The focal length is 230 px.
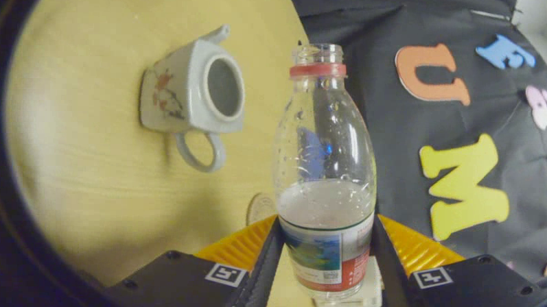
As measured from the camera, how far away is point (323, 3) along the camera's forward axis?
34.68 inches

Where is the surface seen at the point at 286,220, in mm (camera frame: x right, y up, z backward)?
(6, -44, -121)

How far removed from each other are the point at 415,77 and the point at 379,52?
0.203 m

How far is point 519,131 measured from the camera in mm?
461

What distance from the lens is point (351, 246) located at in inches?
4.47

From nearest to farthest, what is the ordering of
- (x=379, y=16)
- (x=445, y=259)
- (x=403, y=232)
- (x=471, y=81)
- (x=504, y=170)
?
(x=445, y=259) → (x=403, y=232) → (x=504, y=170) → (x=471, y=81) → (x=379, y=16)

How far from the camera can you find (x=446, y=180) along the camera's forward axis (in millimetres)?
548

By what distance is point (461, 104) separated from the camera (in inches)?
23.44

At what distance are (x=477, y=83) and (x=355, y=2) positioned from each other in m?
0.793

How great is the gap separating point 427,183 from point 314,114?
2.189 feet

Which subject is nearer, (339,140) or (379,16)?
(339,140)

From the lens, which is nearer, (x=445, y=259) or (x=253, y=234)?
(x=445, y=259)

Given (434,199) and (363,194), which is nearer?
(363,194)

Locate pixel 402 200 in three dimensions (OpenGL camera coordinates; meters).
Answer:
(0.384, -0.181, -0.585)

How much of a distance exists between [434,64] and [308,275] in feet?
3.244

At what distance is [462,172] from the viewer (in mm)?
531

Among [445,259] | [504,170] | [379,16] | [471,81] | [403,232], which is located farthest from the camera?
[379,16]

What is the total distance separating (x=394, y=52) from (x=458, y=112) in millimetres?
407

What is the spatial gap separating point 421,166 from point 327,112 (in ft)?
2.176

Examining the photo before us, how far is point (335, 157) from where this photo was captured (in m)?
0.103

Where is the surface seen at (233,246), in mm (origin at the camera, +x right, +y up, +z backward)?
(-25, -57, -110)

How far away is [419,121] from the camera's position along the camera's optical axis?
0.636 metres

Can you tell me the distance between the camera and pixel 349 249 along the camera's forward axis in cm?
11.5
